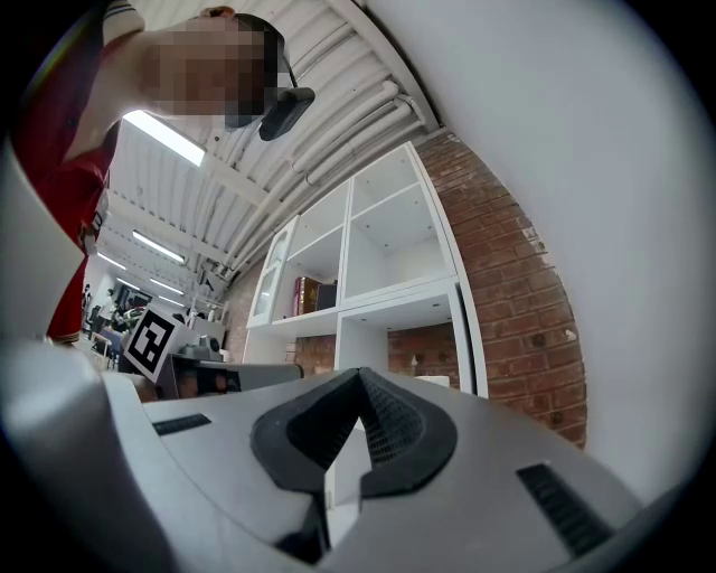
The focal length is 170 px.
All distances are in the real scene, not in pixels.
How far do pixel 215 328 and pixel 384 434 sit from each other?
3139 mm

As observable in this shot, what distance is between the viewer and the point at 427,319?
42.5cm

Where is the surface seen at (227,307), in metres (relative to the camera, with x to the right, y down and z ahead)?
(-2.572, 0.470, 2.807)

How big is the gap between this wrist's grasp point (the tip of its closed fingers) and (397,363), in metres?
0.559

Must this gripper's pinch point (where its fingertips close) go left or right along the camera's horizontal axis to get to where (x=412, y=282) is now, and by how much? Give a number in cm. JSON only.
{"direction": "right", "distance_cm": 11.5}

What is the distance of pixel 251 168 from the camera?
149.9 centimetres

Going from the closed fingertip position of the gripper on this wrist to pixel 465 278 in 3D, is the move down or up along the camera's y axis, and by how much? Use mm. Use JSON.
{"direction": "up", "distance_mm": 62}

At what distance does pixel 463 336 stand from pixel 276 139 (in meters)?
2.055

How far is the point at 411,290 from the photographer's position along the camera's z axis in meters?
0.328

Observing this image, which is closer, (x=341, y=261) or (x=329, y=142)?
(x=341, y=261)

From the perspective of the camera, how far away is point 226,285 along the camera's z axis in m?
3.274

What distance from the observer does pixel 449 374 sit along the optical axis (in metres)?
0.463

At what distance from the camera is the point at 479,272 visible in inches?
20.63

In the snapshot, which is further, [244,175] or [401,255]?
[244,175]

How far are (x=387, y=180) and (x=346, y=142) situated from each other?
1.006 meters

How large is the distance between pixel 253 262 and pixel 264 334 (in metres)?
2.234

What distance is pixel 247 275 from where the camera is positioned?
102.09 inches

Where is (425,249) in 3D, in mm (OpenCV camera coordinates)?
(258, -133, 623)

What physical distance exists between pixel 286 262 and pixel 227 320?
2784 millimetres

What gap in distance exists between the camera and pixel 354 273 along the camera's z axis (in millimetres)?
497

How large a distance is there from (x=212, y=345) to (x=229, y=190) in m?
2.503

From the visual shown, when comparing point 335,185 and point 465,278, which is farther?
point 335,185

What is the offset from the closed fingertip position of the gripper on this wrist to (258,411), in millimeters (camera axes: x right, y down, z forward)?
(-33, -2, -54)

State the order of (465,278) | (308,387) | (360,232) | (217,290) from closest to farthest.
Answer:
(308,387)
(465,278)
(360,232)
(217,290)

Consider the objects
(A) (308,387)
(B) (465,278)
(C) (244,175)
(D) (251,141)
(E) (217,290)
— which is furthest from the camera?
(E) (217,290)

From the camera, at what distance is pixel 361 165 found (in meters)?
1.235

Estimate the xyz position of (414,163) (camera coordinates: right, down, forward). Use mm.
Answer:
(184, -397, 480)
